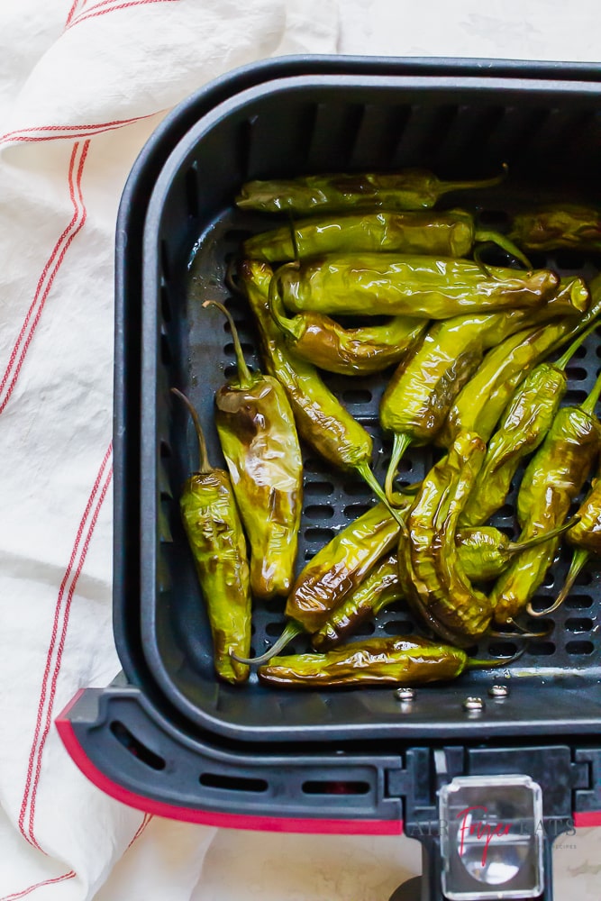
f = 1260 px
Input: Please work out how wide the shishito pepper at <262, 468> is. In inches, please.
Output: Approx. 1 in.
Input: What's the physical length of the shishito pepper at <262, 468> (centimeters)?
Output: Approx. 10 cm.
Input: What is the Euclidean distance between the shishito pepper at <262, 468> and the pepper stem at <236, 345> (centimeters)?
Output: Approx. 4 cm.
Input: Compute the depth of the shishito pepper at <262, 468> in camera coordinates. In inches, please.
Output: Approx. 17 in.
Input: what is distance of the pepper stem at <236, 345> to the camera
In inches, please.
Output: Approx. 17 in.
